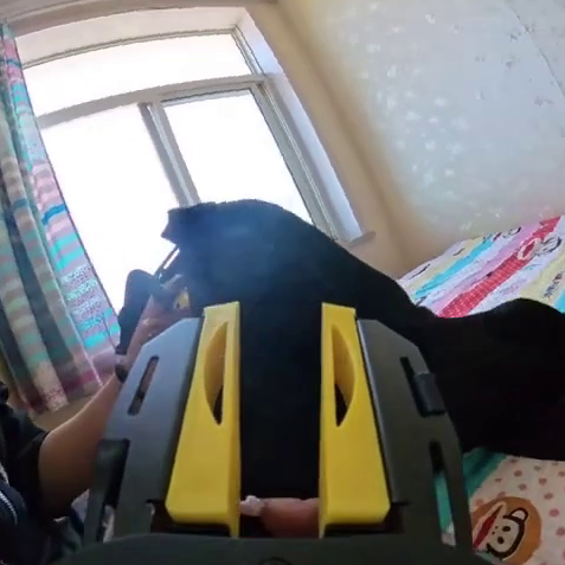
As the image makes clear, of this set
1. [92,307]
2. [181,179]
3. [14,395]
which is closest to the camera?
[14,395]

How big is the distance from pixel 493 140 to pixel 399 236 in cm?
94.3

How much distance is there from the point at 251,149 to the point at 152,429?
7.746 ft

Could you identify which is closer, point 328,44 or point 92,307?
point 92,307

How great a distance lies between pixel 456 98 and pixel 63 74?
2.462m

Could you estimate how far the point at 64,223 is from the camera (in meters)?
1.423

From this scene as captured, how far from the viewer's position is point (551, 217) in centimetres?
136.8

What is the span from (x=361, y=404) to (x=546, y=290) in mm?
867

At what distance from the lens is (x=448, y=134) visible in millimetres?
1706

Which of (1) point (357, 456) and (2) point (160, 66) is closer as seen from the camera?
(1) point (357, 456)

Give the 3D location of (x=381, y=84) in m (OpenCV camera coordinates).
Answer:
(0.645, -1.297, 1.917)

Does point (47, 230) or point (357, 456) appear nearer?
point (357, 456)

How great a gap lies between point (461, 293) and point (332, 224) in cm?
138.8

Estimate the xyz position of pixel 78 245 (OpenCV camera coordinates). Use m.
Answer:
(-0.996, -0.200, 1.447)

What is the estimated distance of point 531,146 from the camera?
1336mm

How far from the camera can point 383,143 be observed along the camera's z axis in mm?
2106

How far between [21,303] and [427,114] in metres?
2.322

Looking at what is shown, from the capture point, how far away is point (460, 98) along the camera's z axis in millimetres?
1553

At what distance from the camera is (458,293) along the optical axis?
1021 mm

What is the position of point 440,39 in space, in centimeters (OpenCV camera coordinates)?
(87.6, -138.0, 147.4)

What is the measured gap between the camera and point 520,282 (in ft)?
2.673

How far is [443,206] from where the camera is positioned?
190.8 cm

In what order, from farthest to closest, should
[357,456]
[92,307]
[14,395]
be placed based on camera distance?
1. [92,307]
2. [14,395]
3. [357,456]
